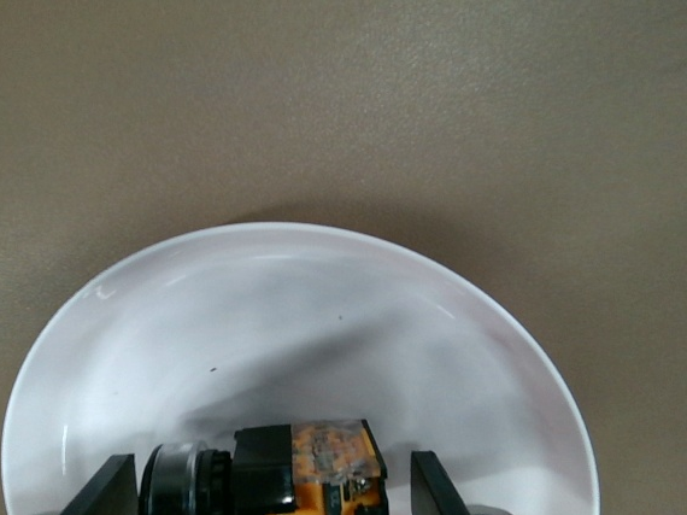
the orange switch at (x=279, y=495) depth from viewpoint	12.5 cm
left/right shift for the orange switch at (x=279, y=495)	right: 0.4 cm
